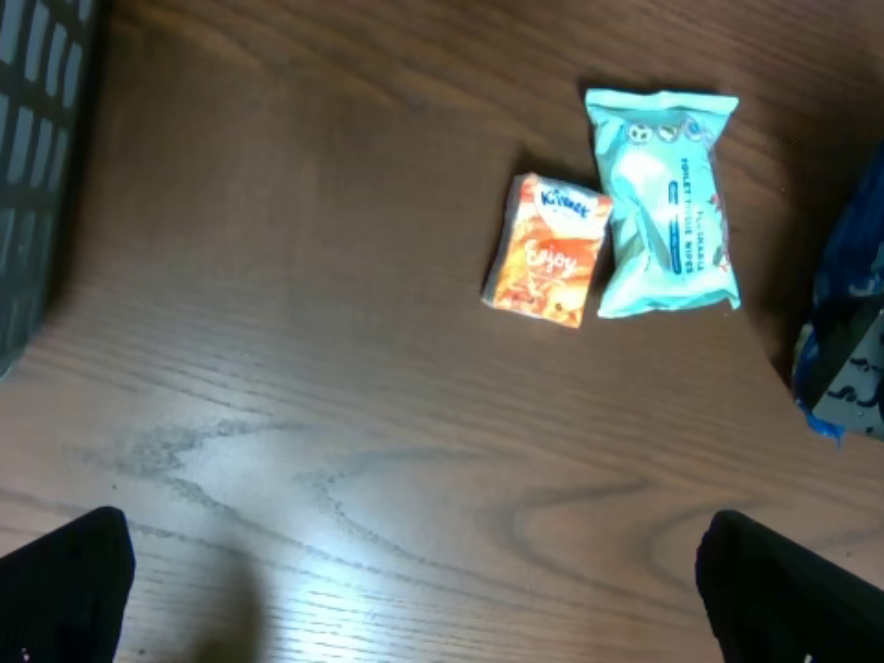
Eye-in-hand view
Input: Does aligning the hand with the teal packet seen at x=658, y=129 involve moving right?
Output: Yes.
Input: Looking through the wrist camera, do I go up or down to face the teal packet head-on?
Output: Up.
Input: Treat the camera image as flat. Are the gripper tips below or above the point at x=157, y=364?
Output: Below.
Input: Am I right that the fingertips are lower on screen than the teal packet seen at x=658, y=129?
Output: Yes.
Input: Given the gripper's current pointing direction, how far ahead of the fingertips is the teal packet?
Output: Roughly 25.5 centimeters.
